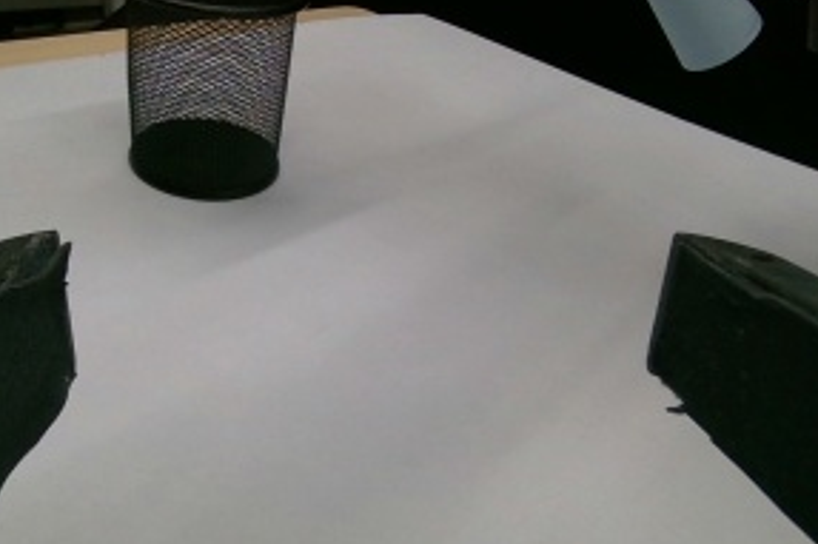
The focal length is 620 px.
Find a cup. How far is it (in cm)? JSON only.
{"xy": [209, 72], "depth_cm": 27.8}
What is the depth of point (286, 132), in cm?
39.9
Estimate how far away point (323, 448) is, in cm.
20.9
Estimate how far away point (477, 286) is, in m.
0.30
